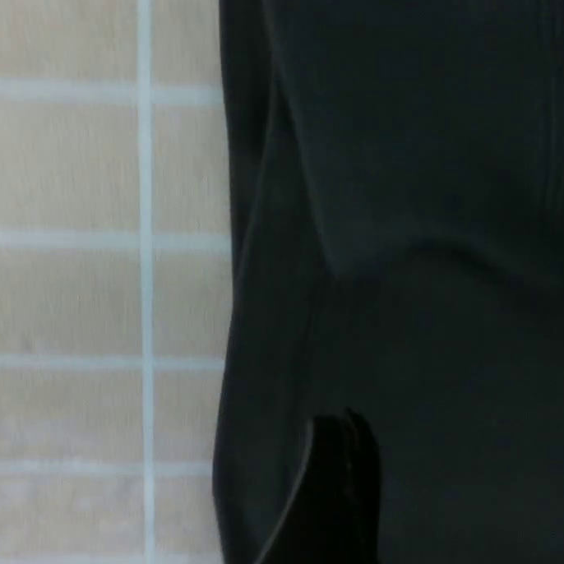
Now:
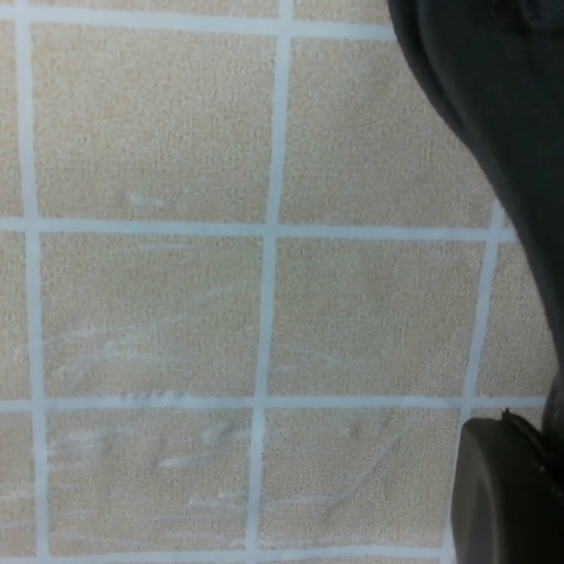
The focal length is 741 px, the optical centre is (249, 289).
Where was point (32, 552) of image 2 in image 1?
out of view
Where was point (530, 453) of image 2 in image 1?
on the gripper
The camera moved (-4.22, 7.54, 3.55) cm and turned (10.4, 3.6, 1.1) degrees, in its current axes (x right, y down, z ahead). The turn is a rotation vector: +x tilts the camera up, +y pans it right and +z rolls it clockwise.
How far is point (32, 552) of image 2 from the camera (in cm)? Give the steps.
In image 1: out of view, so can't triangulate
Depth ≈ 17.4 cm
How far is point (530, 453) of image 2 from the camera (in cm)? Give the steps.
In image 1: it moves with the camera, so can't triangulate
Depth ≈ 10.1 cm
